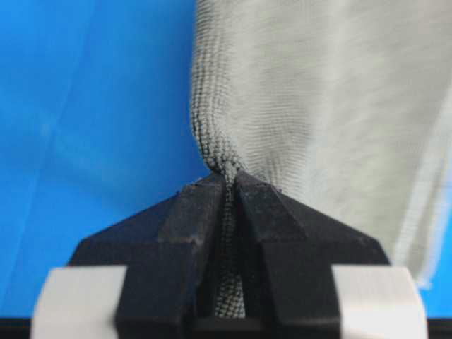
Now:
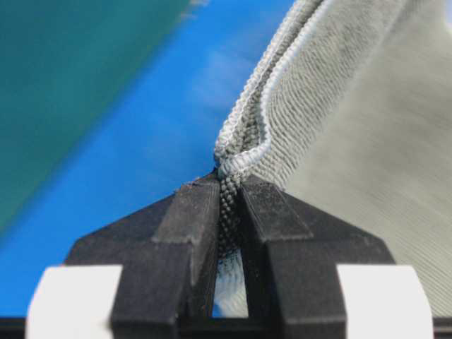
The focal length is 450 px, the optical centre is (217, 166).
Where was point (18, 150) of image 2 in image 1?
out of view
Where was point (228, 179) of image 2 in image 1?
moved
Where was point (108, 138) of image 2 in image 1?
out of view
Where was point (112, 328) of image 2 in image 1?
on the gripper
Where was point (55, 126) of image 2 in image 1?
out of view
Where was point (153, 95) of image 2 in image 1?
out of view
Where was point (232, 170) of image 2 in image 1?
moved
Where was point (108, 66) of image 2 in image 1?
out of view
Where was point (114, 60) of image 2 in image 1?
out of view
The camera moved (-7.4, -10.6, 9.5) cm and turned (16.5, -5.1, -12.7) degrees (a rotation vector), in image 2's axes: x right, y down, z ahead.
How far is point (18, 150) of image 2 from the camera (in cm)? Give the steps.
In image 1: out of view, so can't triangulate
Depth ≈ 22.8 cm
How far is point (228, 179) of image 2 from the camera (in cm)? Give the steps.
In image 1: it moved, so can't triangulate
Depth ≈ 14.2 cm
